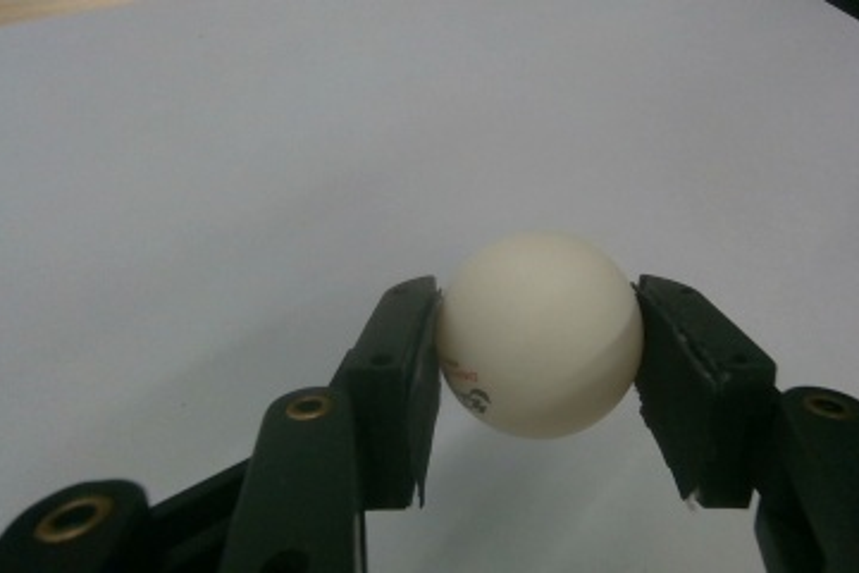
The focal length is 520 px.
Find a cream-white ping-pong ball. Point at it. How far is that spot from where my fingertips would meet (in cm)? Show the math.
Where the fingertips would meet: at (531, 321), depth ≈ 11.4 cm
Cream-white ping-pong ball: at (538, 335), depth ≈ 7.1 cm
Ahead = object depth - fingertip depth = 7.1 - 11.4 = -4.3 cm
Right of the fingertips ≈ -0.3 cm
Down from the fingertips ≈ -0.1 cm
Distance = sqrt(ahead^2 + right^2 + down^2) = sqrt((-4.3)^2 + (-0.3)^2 + (-0.1)^2) = 4.3 cm
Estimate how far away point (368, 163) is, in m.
0.212
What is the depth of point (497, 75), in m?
0.261
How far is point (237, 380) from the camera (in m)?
0.155
